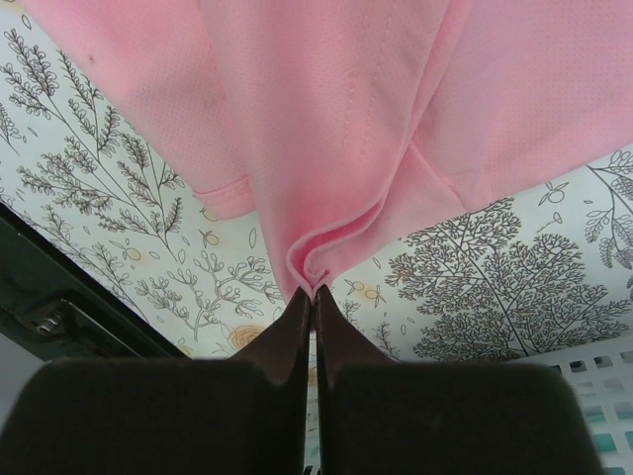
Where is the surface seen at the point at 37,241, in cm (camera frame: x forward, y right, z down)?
(23.6, -17.2, 0.0)

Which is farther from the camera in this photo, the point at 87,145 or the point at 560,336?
the point at 560,336

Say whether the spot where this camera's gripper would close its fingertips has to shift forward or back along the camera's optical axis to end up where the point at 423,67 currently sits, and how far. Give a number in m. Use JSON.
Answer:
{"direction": "back", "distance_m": 0.024}

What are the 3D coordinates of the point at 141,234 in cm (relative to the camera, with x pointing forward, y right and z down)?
(21.0, -9.5, -0.4)

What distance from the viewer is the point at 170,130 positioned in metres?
0.150

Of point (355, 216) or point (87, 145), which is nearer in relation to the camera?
point (355, 216)

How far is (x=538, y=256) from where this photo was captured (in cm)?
17.3

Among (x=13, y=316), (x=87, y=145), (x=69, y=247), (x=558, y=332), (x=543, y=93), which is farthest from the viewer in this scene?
(x=13, y=316)

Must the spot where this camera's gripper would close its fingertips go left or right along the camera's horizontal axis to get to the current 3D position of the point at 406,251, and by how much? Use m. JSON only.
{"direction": "right", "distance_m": 0.044}

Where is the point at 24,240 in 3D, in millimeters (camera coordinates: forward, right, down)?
(237, -181, -1)

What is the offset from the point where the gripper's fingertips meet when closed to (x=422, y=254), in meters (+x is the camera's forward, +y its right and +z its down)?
(0.035, 0.052, -0.013)

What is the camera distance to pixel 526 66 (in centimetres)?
12.4

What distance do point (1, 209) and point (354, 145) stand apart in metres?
0.211

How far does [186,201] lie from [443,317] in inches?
5.76

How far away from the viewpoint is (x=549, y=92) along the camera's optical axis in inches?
5.01

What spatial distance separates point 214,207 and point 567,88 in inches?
5.63

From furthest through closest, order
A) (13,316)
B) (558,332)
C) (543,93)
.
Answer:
1. (13,316)
2. (558,332)
3. (543,93)

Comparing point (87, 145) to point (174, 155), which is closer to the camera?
point (174, 155)

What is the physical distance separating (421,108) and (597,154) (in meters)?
0.065

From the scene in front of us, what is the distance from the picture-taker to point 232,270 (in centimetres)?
21.6

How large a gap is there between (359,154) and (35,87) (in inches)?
5.57

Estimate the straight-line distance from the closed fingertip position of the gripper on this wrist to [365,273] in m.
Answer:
0.056

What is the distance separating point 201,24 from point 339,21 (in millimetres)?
48

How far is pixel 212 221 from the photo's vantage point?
0.639ft

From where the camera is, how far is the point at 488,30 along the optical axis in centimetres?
11.9

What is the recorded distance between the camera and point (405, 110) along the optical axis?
13.4 cm

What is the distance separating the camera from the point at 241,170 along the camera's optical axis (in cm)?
16.3
